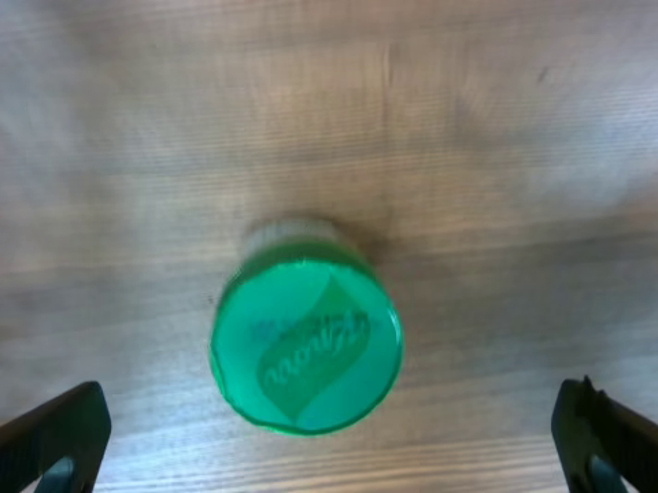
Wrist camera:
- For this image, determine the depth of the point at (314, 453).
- 257 mm
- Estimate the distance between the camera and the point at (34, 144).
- 203 mm
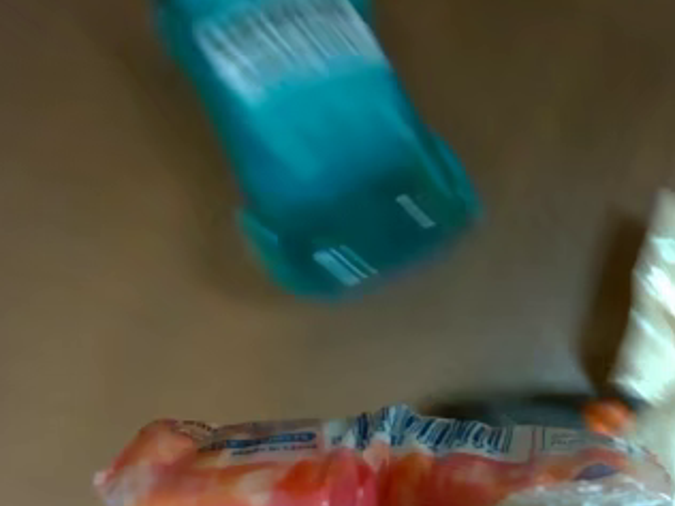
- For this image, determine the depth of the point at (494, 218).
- 292 mm
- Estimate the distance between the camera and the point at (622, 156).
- 312 mm
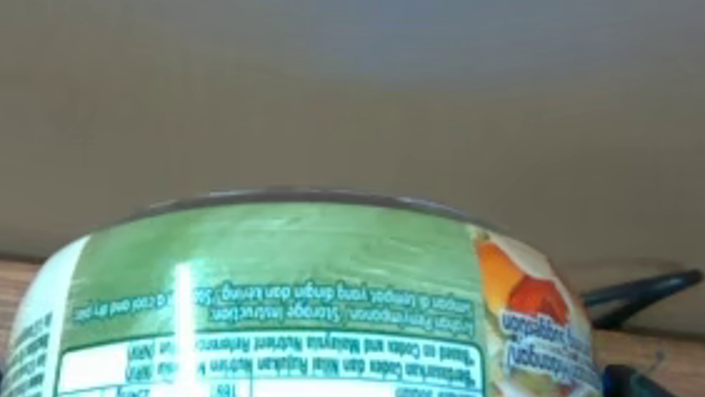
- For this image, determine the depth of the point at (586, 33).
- 229 mm
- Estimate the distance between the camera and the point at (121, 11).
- 243 mm
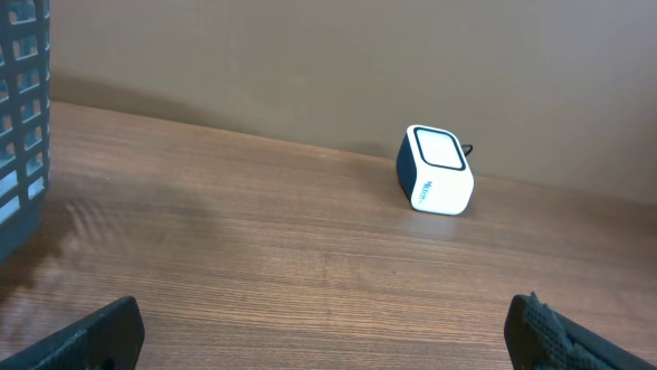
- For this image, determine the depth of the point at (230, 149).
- 552 mm
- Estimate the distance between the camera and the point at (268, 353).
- 275 mm
